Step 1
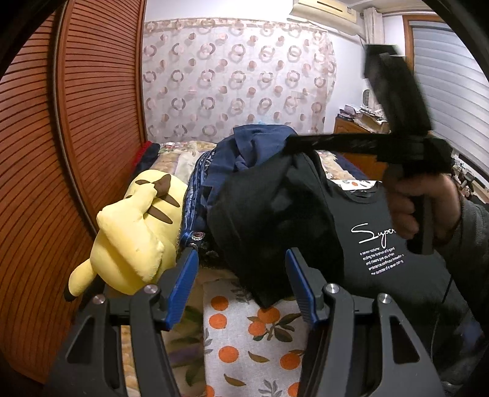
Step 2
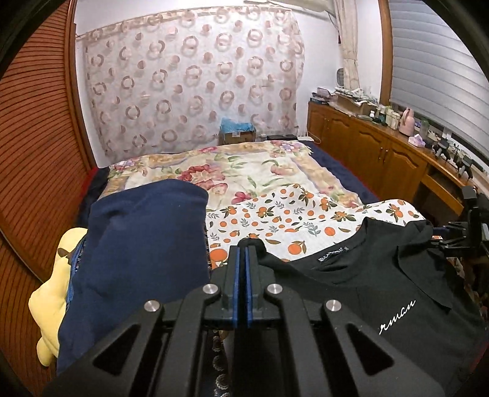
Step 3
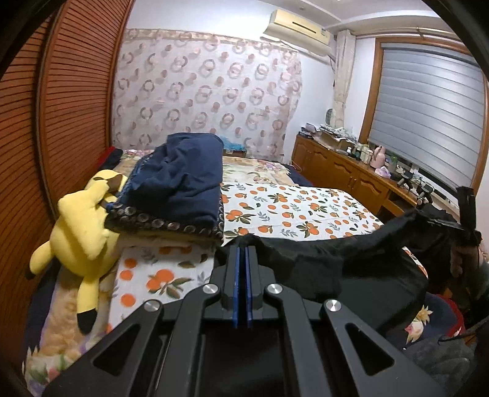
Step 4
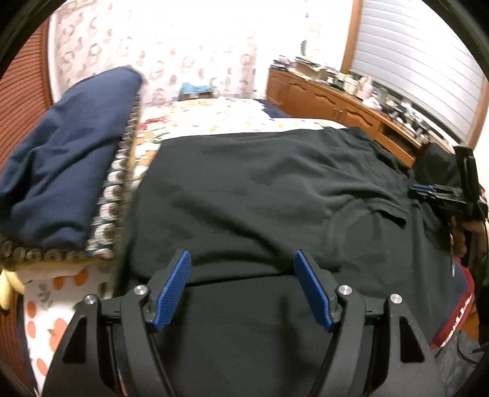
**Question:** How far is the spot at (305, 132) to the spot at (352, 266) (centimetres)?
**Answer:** 26 centimetres

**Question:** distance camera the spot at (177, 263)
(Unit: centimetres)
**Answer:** 10 centimetres

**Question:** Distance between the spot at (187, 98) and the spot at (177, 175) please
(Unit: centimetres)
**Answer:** 180 centimetres

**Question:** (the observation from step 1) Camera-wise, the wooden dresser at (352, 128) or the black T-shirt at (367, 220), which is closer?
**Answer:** the black T-shirt

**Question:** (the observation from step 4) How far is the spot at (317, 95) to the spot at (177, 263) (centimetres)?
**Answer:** 178 centimetres

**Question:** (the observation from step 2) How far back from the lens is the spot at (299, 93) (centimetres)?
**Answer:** 184 centimetres

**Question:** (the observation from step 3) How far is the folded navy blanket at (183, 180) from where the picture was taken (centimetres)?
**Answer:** 28 centimetres

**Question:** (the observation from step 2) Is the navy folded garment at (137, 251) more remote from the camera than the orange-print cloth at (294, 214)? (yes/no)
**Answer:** no

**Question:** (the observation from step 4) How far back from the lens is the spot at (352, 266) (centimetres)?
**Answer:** 15 centimetres

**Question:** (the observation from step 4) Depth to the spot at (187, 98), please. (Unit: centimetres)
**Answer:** 162 centimetres

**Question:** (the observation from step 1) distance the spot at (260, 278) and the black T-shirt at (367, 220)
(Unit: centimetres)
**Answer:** 27 centimetres

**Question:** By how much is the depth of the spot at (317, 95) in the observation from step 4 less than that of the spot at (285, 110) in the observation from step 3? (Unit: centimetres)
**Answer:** 74 centimetres

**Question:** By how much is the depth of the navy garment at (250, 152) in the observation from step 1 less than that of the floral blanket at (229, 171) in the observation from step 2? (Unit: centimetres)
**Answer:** 74 centimetres

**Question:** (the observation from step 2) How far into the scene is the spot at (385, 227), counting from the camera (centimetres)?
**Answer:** 28 centimetres

